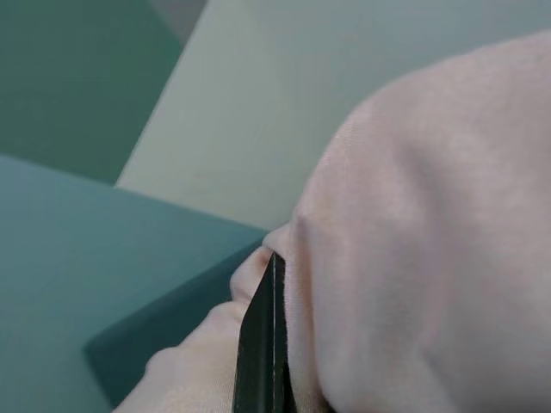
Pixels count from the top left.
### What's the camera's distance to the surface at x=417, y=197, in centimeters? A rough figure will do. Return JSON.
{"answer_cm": 6}

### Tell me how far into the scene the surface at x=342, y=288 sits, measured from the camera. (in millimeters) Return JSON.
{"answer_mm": 67}

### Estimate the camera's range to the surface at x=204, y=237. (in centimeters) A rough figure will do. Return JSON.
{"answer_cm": 90}

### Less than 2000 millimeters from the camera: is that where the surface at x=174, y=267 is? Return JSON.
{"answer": true}

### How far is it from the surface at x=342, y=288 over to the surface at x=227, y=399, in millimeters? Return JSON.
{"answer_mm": 43}

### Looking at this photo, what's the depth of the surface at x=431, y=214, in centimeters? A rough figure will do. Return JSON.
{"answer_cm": 6}

